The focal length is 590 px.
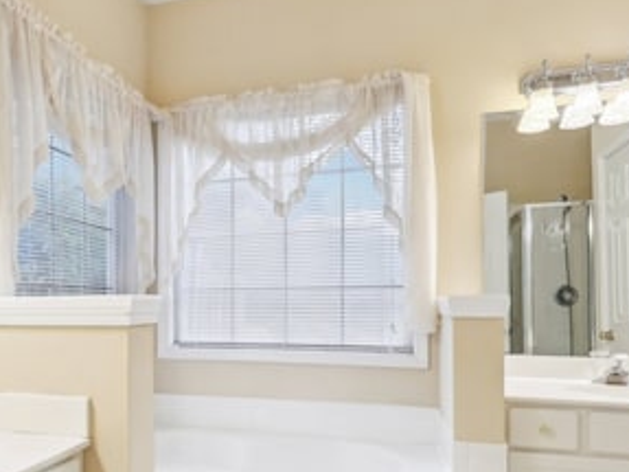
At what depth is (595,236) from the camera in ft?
9.40

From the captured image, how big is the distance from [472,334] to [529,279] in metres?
0.74

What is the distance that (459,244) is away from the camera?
9.44ft

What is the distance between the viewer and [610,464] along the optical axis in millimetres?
2274

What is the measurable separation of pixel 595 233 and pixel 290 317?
1317mm

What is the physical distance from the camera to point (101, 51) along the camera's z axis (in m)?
2.64

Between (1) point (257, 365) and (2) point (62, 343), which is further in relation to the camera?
(1) point (257, 365)

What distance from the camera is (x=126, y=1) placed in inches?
116

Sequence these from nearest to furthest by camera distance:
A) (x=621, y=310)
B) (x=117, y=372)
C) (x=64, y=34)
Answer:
(x=117, y=372) → (x=64, y=34) → (x=621, y=310)

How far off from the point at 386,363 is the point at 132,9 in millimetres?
2141

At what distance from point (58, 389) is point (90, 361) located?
0.12m

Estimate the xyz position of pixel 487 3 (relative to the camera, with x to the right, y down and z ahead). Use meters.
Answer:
(0.70, -0.99, 3.00)

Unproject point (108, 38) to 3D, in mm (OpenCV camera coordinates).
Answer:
(-962, -909, 2719)

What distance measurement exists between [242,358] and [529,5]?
199 cm

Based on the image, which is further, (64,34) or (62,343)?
(64,34)

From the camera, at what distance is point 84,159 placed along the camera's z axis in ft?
7.46

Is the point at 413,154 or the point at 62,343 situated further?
the point at 413,154

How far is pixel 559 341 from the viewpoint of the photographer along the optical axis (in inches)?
111

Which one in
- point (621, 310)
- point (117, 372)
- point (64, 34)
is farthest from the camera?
point (621, 310)

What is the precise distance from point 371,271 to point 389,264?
82 millimetres

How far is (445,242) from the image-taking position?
9.46 ft

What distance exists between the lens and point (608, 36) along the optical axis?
2.94 meters

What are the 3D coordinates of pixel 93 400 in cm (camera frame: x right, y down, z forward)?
(-56, 41, 137)
